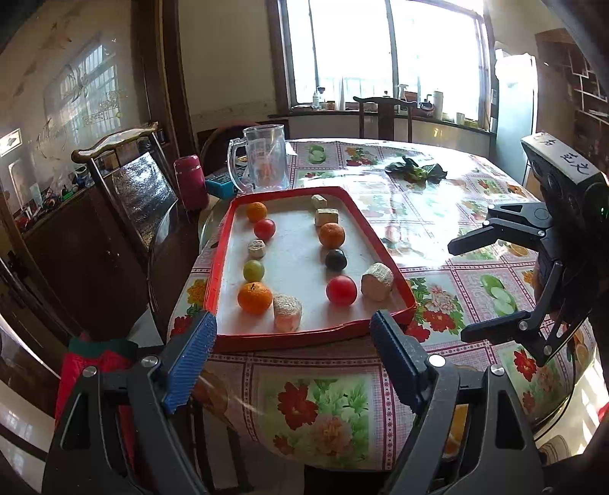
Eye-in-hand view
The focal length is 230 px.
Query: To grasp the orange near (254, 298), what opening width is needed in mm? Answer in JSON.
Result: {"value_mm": 35}
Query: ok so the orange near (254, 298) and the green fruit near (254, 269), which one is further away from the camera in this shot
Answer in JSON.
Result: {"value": "green fruit"}
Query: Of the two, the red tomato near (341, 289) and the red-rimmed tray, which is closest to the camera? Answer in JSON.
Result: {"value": "red tomato"}
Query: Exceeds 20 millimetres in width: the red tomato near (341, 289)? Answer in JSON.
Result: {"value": true}
